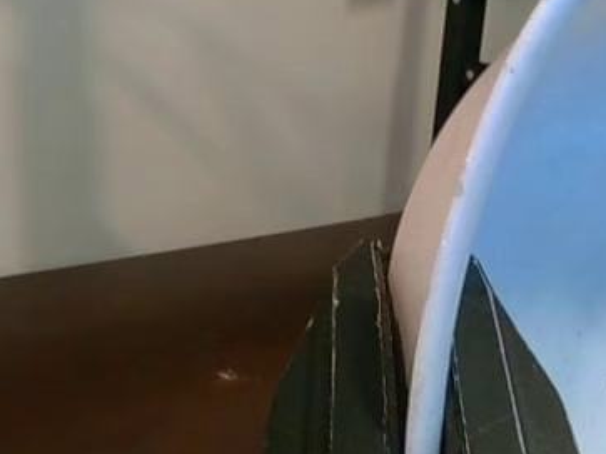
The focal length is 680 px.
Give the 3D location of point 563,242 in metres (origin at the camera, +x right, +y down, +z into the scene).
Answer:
(0.050, 0.003, 0.129)

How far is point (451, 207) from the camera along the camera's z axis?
72mm

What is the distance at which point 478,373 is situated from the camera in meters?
0.074

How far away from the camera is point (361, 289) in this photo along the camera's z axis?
0.085 metres

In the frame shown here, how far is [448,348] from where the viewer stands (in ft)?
0.240

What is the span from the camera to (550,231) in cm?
12.6

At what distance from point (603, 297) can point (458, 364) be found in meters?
0.078

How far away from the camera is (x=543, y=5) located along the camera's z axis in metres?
0.065

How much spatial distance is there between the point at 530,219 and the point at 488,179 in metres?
0.056

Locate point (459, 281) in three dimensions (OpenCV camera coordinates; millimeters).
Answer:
(17, 6, 73)

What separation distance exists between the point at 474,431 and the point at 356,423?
0.46 inches

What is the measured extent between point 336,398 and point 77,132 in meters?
0.810

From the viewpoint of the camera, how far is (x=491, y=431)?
0.069m

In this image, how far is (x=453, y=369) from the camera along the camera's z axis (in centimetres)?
7.4

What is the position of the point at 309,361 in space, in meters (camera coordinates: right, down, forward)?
(0.001, 0.015, 0.077)

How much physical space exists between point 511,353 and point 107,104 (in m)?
0.816

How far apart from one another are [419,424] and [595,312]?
0.080 metres

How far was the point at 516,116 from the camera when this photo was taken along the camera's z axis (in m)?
0.068
